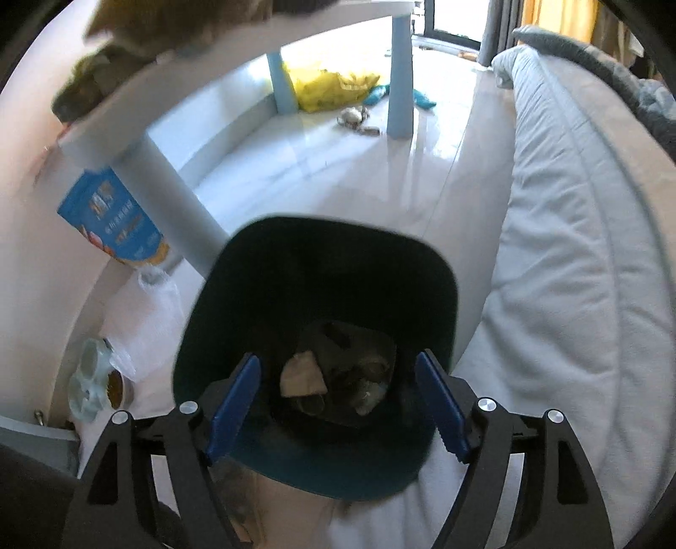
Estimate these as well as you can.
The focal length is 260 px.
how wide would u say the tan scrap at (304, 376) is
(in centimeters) About 6.9 centimeters.
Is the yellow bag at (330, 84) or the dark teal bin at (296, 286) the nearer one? The dark teal bin.
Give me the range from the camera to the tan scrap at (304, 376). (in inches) About 16.0 inches.
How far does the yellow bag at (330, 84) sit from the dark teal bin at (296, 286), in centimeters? About 80.1 centimeters.
